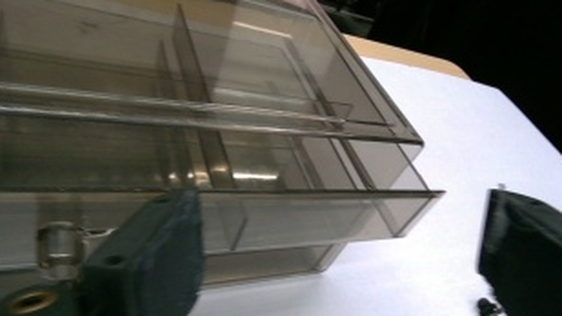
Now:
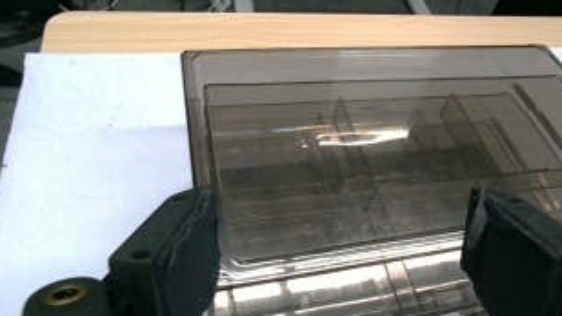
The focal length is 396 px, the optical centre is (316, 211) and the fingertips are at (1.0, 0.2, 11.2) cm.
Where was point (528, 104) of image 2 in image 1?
[296, 58]
